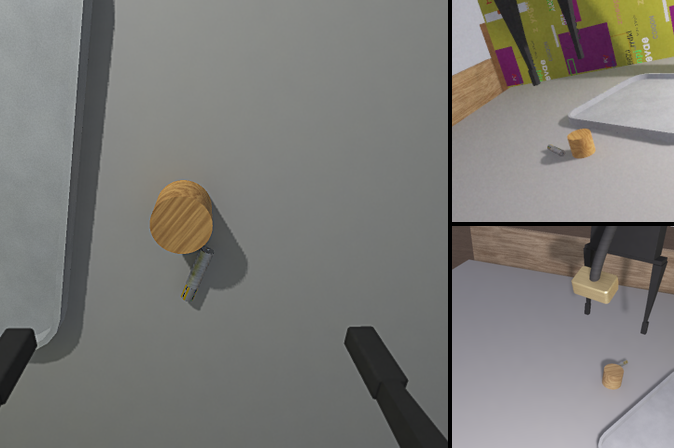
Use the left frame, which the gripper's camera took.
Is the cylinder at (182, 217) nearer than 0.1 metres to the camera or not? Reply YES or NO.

NO

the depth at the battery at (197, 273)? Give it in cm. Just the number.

25.5

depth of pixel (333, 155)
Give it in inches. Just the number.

9.3

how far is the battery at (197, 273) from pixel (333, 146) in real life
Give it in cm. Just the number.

12.7

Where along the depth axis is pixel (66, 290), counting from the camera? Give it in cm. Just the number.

26.1

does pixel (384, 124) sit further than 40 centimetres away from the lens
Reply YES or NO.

NO

